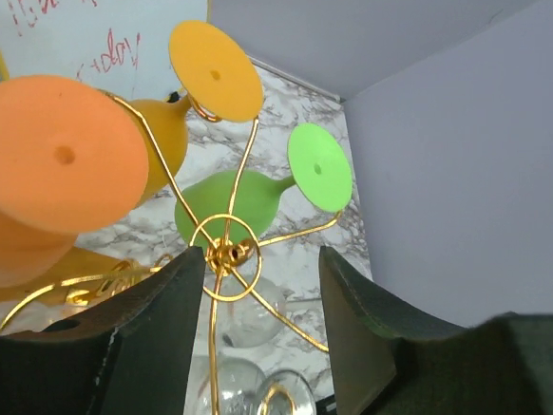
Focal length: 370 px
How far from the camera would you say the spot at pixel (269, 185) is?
33.5 cm
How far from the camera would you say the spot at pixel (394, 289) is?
94.5 cm
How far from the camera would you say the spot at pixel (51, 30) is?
35.8 cm
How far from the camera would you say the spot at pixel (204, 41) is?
24.6 cm
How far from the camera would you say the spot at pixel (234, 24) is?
72.6 cm
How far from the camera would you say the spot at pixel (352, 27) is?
77.8 cm
